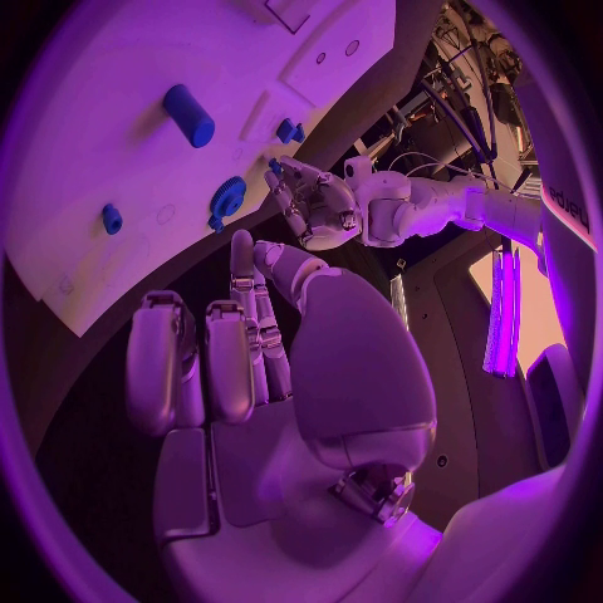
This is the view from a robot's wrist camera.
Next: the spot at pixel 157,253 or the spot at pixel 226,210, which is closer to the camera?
spot at pixel 157,253
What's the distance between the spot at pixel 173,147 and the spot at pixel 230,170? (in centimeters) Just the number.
9.9
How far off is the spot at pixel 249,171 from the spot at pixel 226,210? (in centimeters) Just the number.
6.2
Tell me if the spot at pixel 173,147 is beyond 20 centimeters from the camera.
Nope
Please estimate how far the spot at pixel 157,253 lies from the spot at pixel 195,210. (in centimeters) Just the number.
6.8
